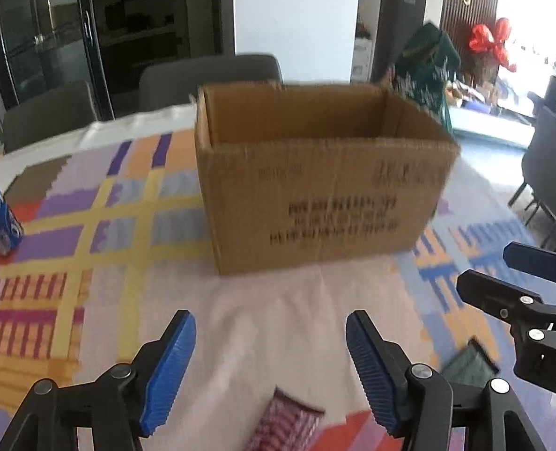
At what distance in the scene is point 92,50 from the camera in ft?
3.46

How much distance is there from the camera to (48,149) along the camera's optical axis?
532 mm

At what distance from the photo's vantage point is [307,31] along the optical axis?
1.15 m

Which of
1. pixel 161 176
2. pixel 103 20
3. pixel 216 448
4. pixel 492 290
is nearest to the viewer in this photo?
pixel 492 290

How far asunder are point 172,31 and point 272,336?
3295mm

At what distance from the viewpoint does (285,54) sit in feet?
4.04

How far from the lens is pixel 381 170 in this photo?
219 mm

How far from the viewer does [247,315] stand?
0.850 feet

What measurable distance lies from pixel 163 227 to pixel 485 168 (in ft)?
8.17

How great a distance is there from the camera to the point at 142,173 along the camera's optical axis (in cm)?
42.5

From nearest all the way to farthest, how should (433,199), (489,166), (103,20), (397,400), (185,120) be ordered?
(397,400)
(433,199)
(185,120)
(489,166)
(103,20)

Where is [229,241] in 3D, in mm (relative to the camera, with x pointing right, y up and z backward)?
(-43, -14, -249)

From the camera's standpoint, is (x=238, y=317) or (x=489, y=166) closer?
(x=238, y=317)

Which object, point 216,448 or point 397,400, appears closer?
point 397,400

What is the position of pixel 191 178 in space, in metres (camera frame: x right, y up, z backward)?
(-0.128, 0.070, -0.413)

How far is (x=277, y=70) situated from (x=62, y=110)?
634 mm

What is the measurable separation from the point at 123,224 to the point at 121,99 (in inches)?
125.61

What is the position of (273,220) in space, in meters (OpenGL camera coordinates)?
(-0.004, 0.004, -0.240)

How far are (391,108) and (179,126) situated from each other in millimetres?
423

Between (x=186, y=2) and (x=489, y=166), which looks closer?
(x=186, y=2)

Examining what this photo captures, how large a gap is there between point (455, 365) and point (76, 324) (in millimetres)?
382

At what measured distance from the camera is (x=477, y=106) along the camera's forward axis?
72.83 inches

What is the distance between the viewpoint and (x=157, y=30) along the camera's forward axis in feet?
7.76
